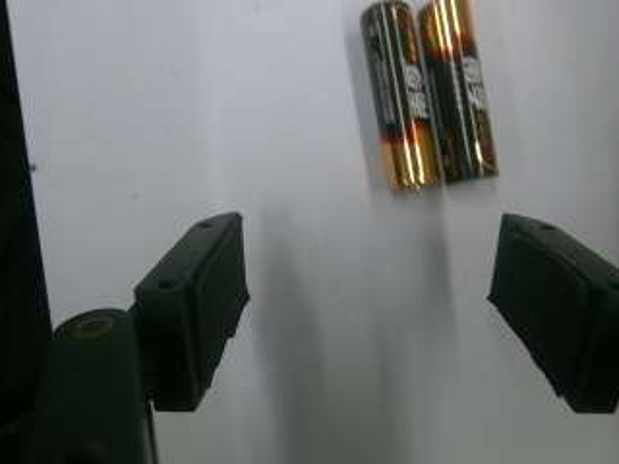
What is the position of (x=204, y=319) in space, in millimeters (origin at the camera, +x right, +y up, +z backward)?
(-18, -15, -73)

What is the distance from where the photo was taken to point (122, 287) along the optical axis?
12.6 cm

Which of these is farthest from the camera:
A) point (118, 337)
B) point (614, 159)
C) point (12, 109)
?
point (12, 109)

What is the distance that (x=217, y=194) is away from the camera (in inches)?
4.91

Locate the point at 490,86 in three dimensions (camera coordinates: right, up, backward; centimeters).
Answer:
(5.4, 4.3, -12.1)

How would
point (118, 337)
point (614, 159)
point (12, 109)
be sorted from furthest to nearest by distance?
point (12, 109), point (614, 159), point (118, 337)

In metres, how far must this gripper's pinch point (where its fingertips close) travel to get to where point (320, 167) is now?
0.031

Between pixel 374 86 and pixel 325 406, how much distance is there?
9.3cm

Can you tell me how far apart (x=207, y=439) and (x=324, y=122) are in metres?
0.099

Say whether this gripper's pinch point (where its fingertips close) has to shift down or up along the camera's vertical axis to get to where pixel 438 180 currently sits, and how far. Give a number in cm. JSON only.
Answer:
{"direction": "up", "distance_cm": 2.0}

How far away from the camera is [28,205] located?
0.216 m

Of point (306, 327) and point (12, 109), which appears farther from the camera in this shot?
point (12, 109)

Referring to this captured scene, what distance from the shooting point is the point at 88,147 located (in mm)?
127

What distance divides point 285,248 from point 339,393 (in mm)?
46

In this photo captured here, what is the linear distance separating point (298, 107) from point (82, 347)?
3.39 inches

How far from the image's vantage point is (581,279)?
0.066 m

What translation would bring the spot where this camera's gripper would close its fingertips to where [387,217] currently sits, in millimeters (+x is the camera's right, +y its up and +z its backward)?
(7, 11, -11)

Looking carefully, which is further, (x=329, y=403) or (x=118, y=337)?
(x=329, y=403)

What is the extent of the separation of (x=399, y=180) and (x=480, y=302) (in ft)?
0.148

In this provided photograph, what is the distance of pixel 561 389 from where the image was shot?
0.071 metres

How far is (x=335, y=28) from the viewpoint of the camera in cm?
12.3

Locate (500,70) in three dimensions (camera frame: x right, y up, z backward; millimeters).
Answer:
(57, 48, -121)

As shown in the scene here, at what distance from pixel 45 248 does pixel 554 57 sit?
0.161 metres

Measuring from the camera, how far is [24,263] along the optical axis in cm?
21.4

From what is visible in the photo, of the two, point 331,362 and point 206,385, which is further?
point 331,362

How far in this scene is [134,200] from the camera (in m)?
0.126

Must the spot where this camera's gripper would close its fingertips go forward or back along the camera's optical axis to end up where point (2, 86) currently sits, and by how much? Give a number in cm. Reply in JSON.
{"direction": "forward", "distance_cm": 10.7}
